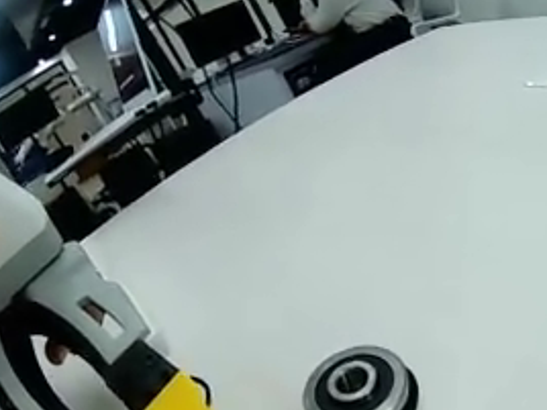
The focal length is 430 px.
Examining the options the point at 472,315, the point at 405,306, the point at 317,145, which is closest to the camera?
the point at 472,315

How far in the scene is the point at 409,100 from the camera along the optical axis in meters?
0.518

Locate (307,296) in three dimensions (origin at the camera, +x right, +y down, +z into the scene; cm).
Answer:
(2.0, 5.2, 24.6)

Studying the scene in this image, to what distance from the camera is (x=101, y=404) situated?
0.752 ft

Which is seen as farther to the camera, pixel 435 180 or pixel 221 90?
pixel 221 90

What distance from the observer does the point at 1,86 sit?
4.448 meters

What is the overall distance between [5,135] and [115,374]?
3906 mm

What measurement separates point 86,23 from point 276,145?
196.46 inches

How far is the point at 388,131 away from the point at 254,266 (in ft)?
0.759

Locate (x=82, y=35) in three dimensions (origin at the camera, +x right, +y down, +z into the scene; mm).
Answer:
(-2155, -2181, 4622)

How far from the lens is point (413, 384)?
14.8 cm

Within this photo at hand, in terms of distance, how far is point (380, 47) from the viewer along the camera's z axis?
6.745ft

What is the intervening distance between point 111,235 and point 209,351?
361mm

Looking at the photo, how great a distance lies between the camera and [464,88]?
49.0cm

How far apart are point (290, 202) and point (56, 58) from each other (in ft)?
17.129

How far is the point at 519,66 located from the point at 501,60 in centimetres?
5.9

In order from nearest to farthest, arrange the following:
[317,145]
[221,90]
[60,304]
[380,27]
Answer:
[60,304], [317,145], [380,27], [221,90]

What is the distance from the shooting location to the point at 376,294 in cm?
22.3

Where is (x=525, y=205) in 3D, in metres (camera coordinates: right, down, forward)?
(0.157, -0.010, 0.239)

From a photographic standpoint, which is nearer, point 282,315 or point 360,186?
point 282,315

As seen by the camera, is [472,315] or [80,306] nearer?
[80,306]

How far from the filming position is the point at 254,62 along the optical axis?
2.315 m

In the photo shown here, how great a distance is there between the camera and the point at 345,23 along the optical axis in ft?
6.869
